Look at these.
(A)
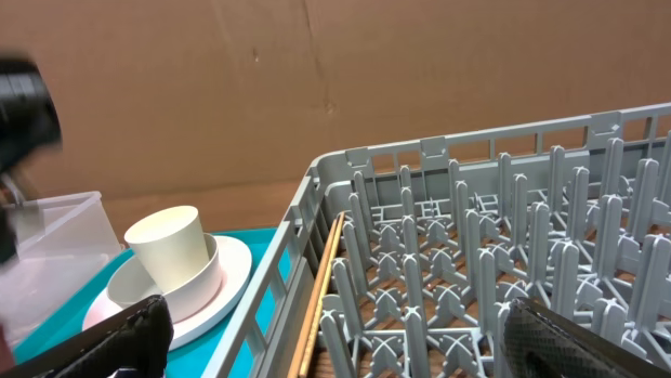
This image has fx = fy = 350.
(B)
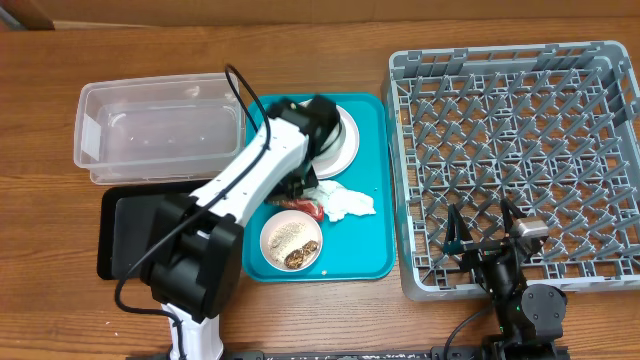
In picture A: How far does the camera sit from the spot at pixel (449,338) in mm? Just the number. 269
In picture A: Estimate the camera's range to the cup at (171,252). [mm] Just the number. 364
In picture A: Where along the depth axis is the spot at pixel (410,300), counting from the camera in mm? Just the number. 270
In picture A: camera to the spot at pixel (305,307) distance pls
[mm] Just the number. 319
